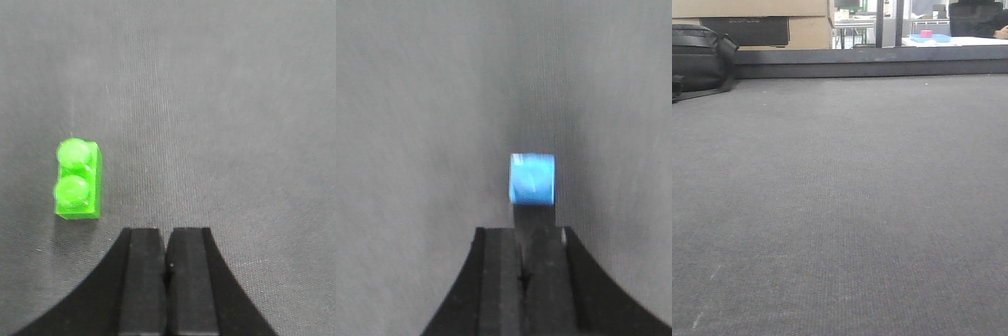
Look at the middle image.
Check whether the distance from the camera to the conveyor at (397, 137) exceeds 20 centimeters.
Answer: yep
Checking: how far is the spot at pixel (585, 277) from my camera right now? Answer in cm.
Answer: approximately 9.3 centimeters
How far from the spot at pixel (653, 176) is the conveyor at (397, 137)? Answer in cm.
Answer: approximately 20.6 centimeters
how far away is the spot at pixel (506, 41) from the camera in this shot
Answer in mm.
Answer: approximately 307 millimeters
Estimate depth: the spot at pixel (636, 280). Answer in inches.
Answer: approximately 10.8 inches
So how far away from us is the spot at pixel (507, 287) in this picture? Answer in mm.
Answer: approximately 95 millimeters
